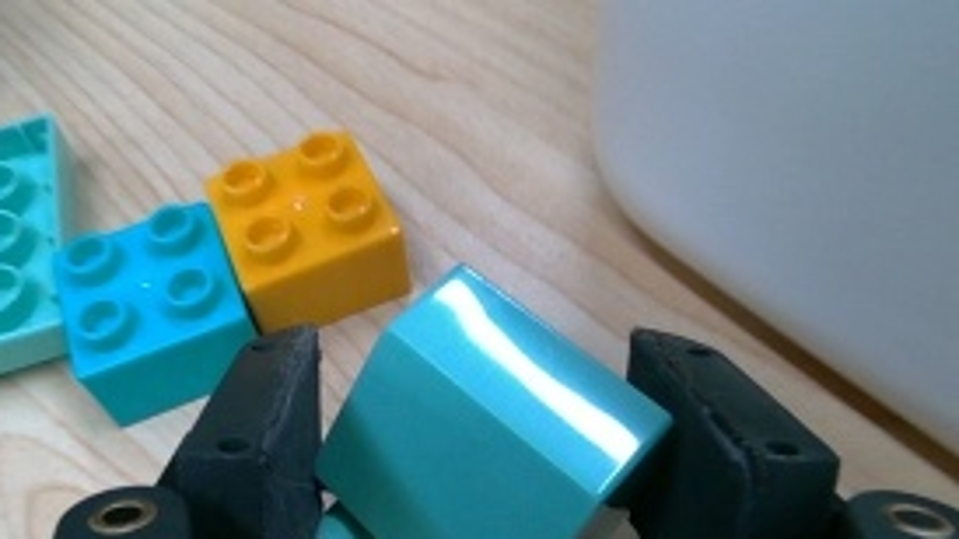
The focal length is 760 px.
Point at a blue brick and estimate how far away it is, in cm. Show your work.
Pixel: (159, 320)
Opposite edges: (119, 231), (183, 402)
Size in the image = sqrt((183 - 119)^2 + (402 - 231)^2) = 183 px
Physical size ≈ 3.5 cm
Depth = focal length * physical size / size in the image = 760 * 3.5 / 183 = 14.5 cm
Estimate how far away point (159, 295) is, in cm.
13.5
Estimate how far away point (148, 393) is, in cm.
14.0
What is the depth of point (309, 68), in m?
0.20
